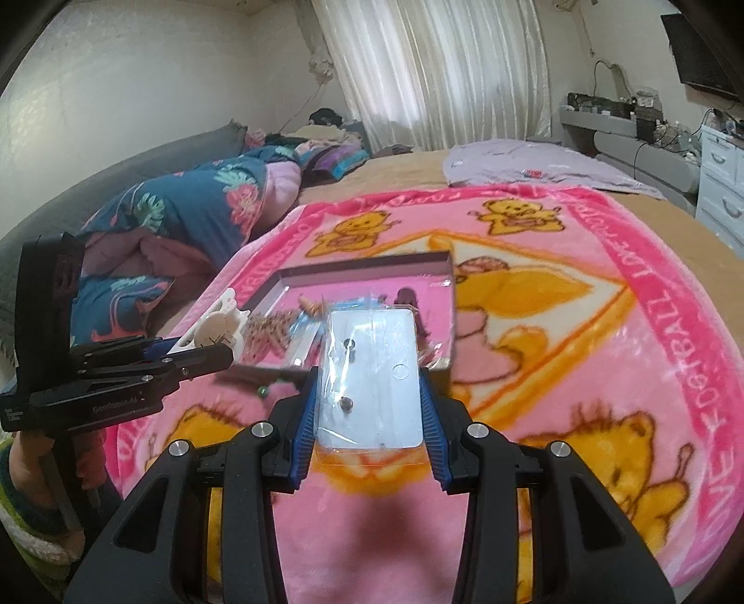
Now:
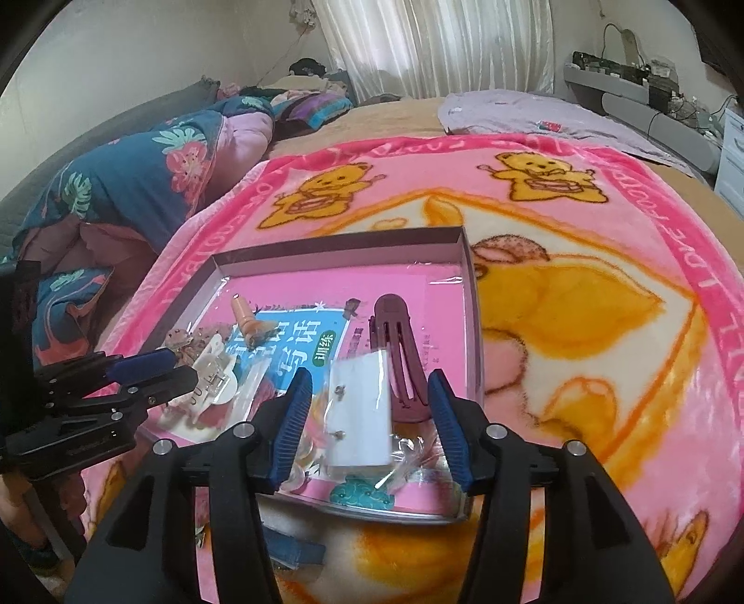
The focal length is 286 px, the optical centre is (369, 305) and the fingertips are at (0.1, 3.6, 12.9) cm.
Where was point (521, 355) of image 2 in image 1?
[484, 317]
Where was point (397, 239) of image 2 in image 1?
[407, 260]
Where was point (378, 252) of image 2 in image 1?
[393, 268]
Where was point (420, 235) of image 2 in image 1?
[422, 257]
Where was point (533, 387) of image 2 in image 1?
[491, 331]
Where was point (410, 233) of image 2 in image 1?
[416, 256]
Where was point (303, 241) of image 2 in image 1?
[345, 262]
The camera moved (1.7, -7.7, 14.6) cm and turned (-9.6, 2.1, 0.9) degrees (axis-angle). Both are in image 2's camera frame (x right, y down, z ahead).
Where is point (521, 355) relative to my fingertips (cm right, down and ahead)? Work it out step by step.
In image 1: (484, 317)
Lens distortion: large, but it has little effect on this depth
With the camera's turn undone = (484, 317) rotated by (9.6, -2.1, -0.9) degrees = (473, 267)
Parallax in y = 267 − 355 = -88 px
Pixels from centre = 267 − 305 = -38 px
Depth = (focal length × move down − pixels from centre × move ahead) ÷ parallax = (286 × (-7.7) − (-38) × 14.6) ÷ (-88) = (-2202.2 − (-554.8)) ÷ (-88) = -1647.4 ÷ (-88) = 18.7 cm
Right of the camera ≈ 11.3 cm
Down from the camera ≈ 3.7 cm
Offset = (right, down, depth) − fingertips = (11.3, 3.7, 18.7) − (0.1, 3.6, 12.9) = (11.2, 0.1, 5.8) cm
Between the fingers? no
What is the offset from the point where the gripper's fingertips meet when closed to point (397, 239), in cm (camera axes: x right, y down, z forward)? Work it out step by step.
In image 1: (407, 260)
Lens distortion: small
With the camera's turn undone = (407, 260) rotated by (9.6, -2.1, -0.9) degrees = (397, 209)
Parallax in y = 209 − 239 = -30 px
Pixels from centre = 209 − 305 = -96 px
Depth = (focal length × move down − pixels from centre × move ahead) ÷ parallax = (286 × (-7.7) − (-96) × 14.6) ÷ (-30) = (-2202.2 − (-1401.6)) ÷ (-30) = -800.6 ÷ (-30) = 26.7 cm
Right of the camera ≈ 2.7 cm
Down from the camera ≈ -6.3 cm
Offset = (right, down, depth) − fingertips = (2.7, -6.3, 26.7) − (0.1, 3.6, 12.9) = (2.6, -9.9, 13.8) cm
Between the fingers? no
